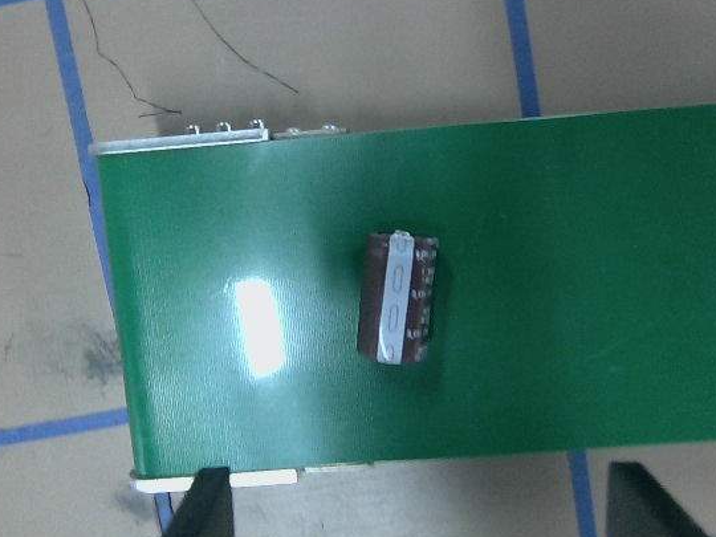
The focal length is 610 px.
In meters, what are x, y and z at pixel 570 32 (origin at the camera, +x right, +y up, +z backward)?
(0.113, 0.126, -0.321)

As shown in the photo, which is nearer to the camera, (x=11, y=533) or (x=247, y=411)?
(x=247, y=411)

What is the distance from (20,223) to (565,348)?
0.30m

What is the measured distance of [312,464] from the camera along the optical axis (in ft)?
0.92

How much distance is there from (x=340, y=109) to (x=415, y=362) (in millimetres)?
145

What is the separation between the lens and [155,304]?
0.911 ft

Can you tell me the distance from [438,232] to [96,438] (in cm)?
23.9

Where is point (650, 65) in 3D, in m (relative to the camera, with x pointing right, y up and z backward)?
(0.156, 0.108, -0.322)

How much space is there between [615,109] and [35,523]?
1.344ft

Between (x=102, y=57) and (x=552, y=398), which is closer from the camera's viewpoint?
(x=552, y=398)

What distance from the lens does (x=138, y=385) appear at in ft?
0.92

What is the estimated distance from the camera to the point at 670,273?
0.883 feet

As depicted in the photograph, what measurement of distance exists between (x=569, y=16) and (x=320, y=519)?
31.4 centimetres

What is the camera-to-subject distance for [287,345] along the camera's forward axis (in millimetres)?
278

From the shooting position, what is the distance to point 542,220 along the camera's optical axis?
10.56 inches

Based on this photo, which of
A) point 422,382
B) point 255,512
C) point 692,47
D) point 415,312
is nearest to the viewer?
point 415,312

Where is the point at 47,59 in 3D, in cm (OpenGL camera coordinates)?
(-17.0, 11.5, -33.6)

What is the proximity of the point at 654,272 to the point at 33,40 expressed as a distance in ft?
1.11

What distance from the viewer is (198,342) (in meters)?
0.28

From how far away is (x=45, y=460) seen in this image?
365mm

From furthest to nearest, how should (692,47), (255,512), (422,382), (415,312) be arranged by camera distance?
(255,512), (692,47), (422,382), (415,312)

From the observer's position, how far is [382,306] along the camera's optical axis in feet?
0.84

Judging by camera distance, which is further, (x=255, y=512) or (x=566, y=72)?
(x=255, y=512)
